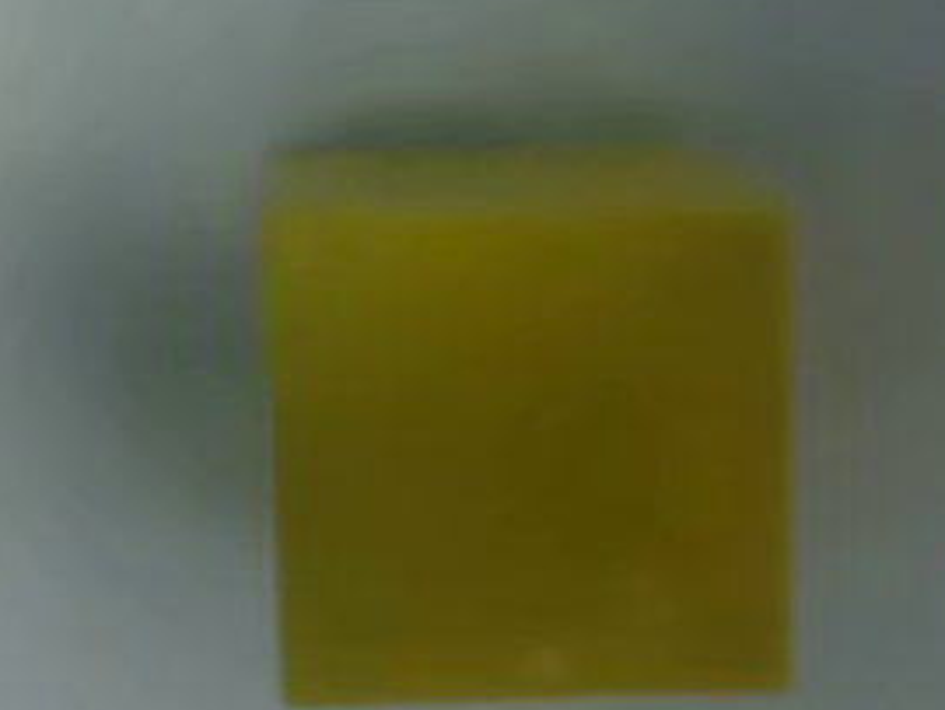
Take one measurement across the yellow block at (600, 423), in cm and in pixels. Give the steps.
Physical span: about 3.7 cm
Endpoints: (279, 429), (787, 420)
Span in pixels = sqrt((787 - 279)^2 + (429 - 420)^2) = 508 px
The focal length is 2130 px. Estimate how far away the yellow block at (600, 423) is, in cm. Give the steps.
Depth = focal length * physical span / span in pixels = 2130 * 3.7 / 508 = 15.5 cm
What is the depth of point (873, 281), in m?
0.193
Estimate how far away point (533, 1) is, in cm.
18.8
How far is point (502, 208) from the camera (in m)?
0.159
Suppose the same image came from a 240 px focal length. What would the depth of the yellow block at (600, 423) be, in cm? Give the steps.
Depth = focal length * physical span / span in pixels = 240 * 3.7 / 508 = 1.7 cm
